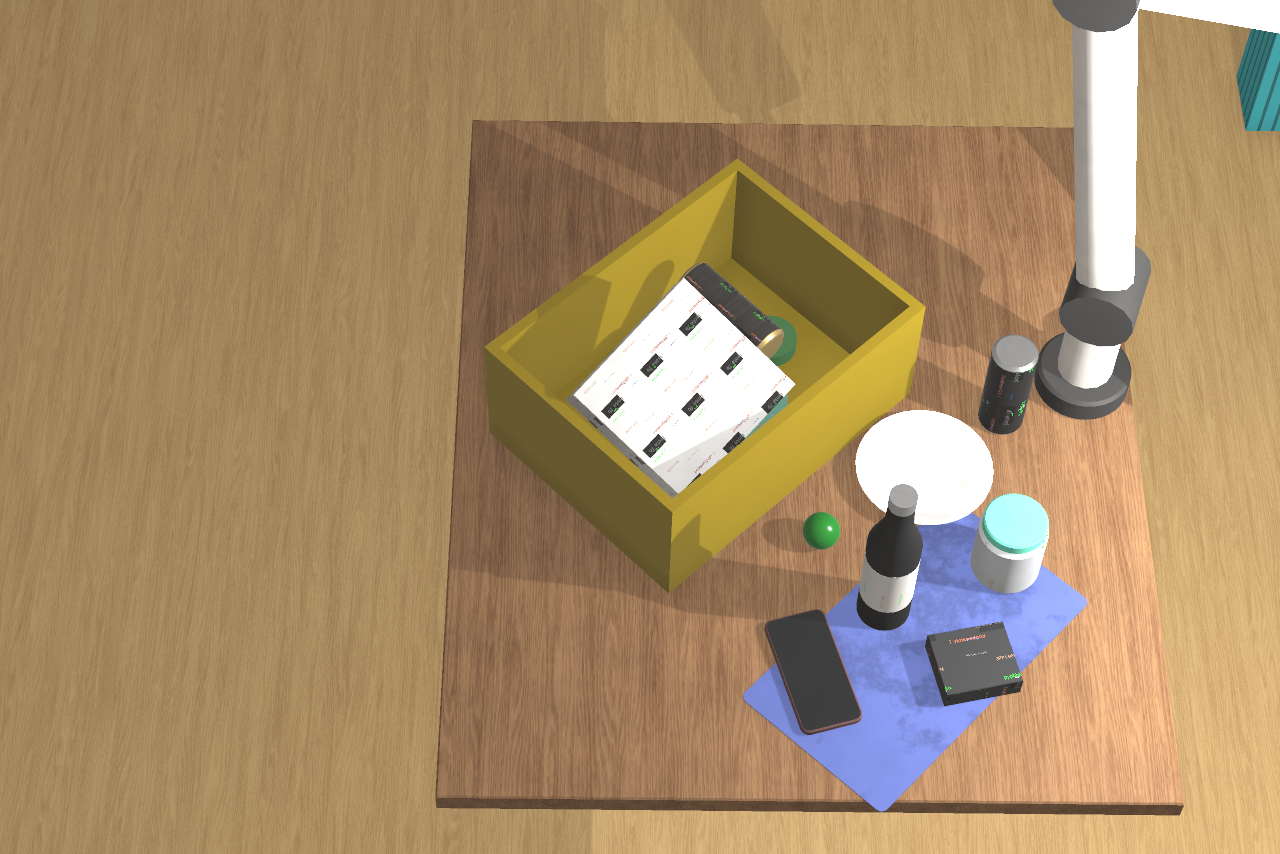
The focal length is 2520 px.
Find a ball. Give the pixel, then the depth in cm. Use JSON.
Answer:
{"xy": [821, 530], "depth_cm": 282.9}

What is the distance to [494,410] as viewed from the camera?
9.491ft

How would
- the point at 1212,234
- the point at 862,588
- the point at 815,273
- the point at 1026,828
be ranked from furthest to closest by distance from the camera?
the point at 1212,234 > the point at 1026,828 > the point at 815,273 > the point at 862,588

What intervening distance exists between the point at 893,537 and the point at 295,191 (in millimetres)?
1974

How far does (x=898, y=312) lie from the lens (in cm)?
287.1

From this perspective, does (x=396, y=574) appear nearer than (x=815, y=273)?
No

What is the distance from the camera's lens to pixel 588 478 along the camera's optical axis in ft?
9.196

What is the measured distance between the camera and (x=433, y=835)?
368.1 centimetres

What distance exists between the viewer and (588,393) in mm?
2755

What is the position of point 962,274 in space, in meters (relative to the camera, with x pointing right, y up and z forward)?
(0.395, 0.187, 3.086)

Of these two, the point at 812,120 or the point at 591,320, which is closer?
the point at 591,320

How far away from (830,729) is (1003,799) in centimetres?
19.9

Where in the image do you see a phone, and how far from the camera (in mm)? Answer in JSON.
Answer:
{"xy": [813, 672], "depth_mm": 2761}

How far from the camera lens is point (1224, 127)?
14.673ft

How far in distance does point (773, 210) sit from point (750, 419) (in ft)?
0.989

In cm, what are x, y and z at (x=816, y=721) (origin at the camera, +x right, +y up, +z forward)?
(19.1, -31.9, 272.7)

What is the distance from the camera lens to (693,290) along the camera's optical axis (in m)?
2.775

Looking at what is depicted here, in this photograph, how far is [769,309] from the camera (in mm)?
3048

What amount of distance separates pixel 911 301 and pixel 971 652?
403mm
